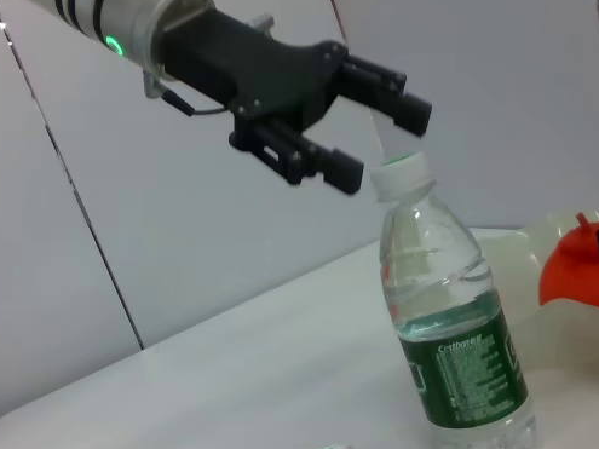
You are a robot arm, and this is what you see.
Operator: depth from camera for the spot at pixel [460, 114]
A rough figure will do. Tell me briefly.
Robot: About 849 millimetres from the camera.
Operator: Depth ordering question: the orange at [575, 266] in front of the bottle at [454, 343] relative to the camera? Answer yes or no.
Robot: No.
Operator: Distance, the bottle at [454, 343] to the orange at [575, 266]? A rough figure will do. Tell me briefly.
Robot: Roughly 164 millimetres.
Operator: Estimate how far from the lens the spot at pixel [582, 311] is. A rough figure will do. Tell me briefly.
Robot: About 456 millimetres from the camera.
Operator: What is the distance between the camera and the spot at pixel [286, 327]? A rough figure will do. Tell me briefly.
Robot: Maybe 786 millimetres.
